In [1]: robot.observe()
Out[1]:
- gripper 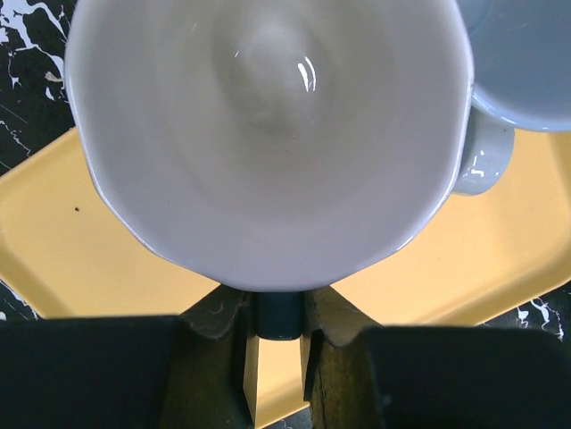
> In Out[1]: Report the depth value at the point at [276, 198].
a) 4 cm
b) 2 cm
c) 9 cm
c
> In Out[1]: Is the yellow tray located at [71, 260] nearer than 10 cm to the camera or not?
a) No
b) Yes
a
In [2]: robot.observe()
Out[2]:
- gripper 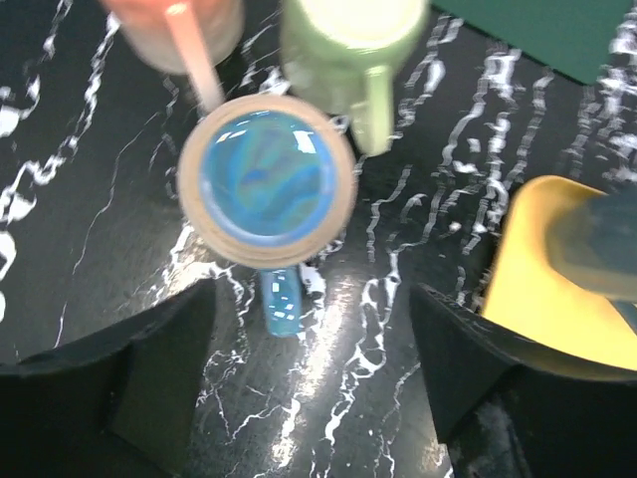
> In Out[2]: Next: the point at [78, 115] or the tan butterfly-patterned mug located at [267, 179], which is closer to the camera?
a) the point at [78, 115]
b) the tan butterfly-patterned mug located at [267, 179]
b
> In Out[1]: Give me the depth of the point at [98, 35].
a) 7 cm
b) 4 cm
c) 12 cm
a
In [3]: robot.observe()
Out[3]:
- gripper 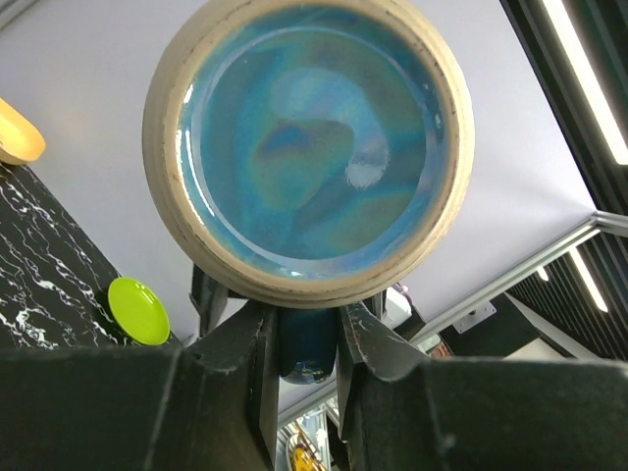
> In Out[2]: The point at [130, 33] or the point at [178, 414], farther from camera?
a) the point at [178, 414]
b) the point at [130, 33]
b
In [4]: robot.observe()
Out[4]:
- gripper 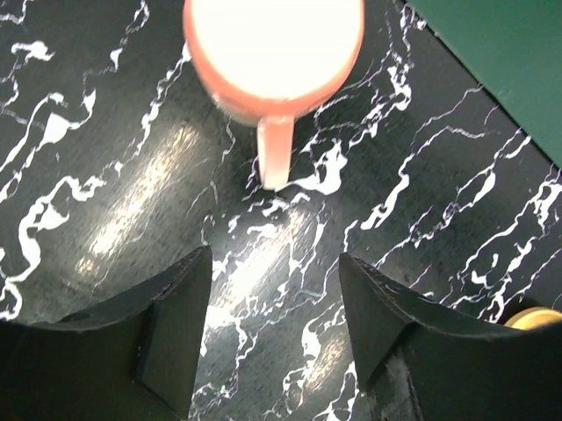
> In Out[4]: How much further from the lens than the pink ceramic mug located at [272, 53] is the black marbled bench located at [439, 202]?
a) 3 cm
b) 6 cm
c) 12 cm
c
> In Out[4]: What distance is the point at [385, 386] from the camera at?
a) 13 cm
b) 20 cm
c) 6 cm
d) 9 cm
d
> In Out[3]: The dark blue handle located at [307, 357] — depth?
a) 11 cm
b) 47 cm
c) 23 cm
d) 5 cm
a
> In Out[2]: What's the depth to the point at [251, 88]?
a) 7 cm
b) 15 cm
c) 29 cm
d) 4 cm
c
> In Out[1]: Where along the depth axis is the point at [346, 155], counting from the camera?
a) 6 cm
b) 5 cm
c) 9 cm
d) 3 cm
c
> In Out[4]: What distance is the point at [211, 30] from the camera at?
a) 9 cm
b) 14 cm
b
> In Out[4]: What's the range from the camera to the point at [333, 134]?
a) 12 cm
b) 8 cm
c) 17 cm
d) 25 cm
d
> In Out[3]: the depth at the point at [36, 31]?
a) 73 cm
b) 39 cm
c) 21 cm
a
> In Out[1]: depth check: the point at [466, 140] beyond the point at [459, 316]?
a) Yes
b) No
b
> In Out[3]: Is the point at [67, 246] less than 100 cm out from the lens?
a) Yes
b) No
a
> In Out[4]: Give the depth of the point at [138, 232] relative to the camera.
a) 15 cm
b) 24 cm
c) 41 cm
b
